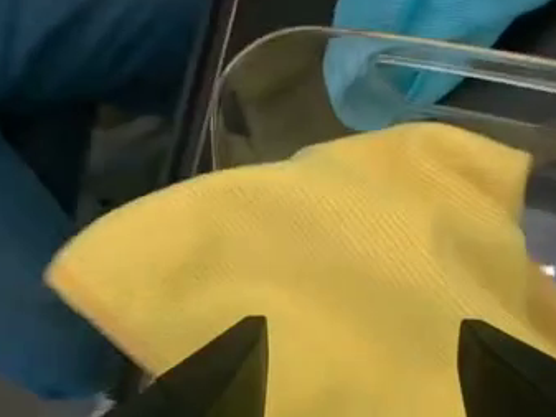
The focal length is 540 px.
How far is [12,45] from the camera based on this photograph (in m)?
0.681

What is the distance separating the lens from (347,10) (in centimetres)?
26.9

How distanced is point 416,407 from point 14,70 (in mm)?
689

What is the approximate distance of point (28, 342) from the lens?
0.588 meters

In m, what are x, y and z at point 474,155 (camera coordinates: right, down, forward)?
(0.065, -0.018, 0.175)

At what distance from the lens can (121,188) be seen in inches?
46.89

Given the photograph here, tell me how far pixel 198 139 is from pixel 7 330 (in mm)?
400

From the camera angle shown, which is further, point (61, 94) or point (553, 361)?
point (61, 94)

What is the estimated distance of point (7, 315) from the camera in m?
0.583

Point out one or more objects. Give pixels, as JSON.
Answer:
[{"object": "yellow towel", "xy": [348, 259]}]

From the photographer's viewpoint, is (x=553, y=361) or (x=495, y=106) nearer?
(x=553, y=361)

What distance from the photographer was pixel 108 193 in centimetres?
119.6

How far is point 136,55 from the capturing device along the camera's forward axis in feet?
2.559

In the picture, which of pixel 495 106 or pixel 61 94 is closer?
pixel 495 106

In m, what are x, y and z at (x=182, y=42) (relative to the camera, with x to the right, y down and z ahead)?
(-0.137, -0.241, 0.805)

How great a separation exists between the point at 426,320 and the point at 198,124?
199mm

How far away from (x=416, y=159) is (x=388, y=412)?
0.082 meters

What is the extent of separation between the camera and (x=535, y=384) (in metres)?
0.072
